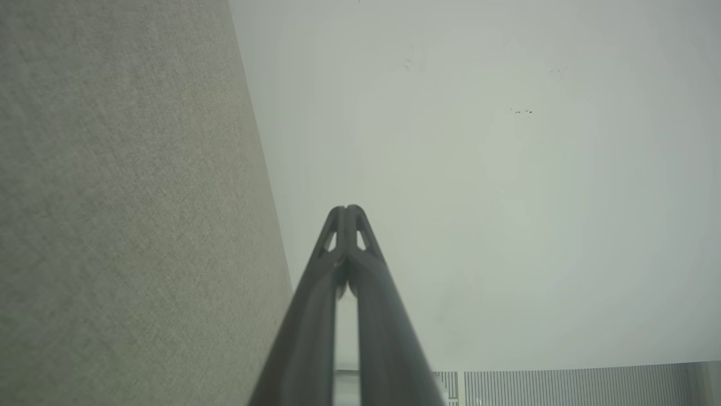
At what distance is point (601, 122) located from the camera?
0.58 metres

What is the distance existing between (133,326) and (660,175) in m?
0.99

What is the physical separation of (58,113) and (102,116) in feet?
0.07

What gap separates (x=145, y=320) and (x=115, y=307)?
0.03 m

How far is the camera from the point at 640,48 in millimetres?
496

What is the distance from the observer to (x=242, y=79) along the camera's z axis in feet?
1.08

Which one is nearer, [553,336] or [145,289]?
[145,289]

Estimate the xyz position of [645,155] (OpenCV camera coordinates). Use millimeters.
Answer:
(668, -90, 602)

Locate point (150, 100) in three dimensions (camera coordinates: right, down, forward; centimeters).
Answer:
(-13.7, -6.3, 17.8)

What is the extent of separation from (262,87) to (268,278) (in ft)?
1.23

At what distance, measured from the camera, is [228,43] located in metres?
0.29

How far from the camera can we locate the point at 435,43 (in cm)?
50.8

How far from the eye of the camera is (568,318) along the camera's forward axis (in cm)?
86.1

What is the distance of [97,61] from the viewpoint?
0.14 metres

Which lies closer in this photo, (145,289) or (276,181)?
(145,289)

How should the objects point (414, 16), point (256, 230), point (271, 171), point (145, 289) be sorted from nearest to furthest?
point (145, 289), point (256, 230), point (414, 16), point (271, 171)

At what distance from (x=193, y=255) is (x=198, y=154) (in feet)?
0.27

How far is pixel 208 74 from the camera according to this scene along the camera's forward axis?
0.25 m

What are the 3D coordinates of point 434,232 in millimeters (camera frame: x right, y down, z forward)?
(211, 103, 760)

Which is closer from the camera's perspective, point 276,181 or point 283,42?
point 283,42

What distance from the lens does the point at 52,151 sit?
0.391 ft

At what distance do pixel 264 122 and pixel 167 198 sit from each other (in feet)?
1.41

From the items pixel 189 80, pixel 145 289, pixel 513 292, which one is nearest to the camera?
pixel 145 289
